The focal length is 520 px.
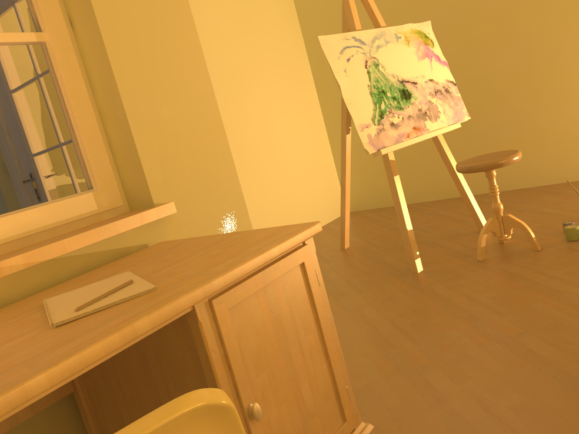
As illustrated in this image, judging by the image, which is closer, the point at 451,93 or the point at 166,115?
the point at 166,115

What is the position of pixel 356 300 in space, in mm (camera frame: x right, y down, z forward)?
(365, 455, 2834)

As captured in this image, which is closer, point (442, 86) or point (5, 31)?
point (5, 31)

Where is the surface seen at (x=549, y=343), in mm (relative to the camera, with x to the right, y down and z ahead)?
(937, 454, 1885)

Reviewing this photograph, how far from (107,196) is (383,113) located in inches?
70.4

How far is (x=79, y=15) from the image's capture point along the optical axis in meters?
1.79

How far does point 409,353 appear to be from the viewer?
6.86 feet

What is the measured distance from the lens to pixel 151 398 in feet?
4.21

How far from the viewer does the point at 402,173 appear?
5.03 m

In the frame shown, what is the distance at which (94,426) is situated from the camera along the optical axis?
1.48 meters

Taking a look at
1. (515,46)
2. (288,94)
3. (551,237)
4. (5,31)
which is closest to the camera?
(5,31)

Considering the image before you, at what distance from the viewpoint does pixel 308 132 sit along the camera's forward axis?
5120 millimetres

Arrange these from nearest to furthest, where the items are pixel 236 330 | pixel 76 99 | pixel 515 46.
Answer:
pixel 236 330
pixel 76 99
pixel 515 46

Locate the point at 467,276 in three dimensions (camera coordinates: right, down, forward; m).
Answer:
(0.94, 0.31, 2.76)

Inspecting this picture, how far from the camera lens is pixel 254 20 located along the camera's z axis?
15.3ft

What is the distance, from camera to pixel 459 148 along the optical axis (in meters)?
4.65

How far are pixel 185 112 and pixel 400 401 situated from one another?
1312 mm

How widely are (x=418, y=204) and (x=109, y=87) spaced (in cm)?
363

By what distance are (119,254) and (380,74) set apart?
6.73 ft

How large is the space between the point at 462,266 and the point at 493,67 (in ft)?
7.06

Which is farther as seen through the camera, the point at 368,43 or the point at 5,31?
the point at 368,43

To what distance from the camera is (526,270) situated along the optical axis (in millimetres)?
2625

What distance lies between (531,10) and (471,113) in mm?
897
